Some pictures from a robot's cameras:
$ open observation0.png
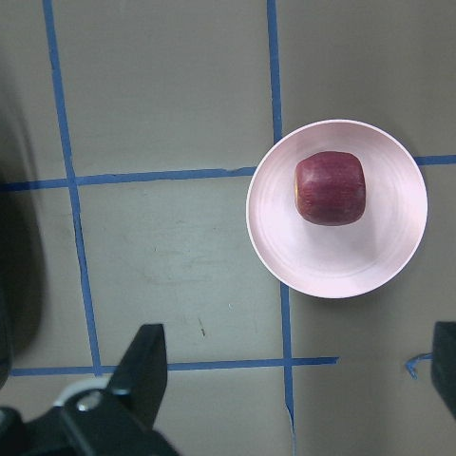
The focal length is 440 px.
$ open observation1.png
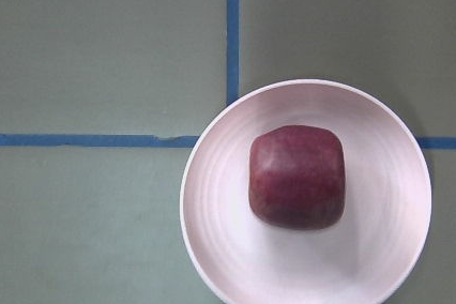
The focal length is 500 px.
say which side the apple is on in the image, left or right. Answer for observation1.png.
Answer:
Right.
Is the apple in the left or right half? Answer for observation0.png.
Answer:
Right.
